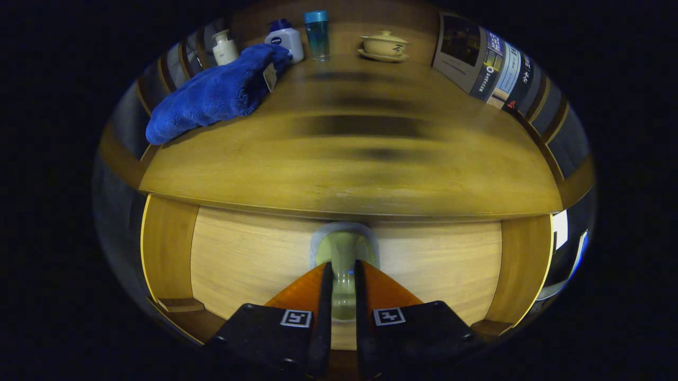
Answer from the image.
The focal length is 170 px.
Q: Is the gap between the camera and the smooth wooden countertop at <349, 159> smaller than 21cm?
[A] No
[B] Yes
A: B
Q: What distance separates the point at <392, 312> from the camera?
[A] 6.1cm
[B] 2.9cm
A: A
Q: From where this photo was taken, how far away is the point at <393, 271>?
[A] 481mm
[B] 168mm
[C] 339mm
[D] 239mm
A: B
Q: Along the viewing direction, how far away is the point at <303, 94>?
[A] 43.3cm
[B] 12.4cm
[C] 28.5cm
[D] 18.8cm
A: B
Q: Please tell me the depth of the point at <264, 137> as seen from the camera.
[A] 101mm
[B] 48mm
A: A
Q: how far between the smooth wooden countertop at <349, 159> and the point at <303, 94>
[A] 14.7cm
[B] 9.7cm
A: B
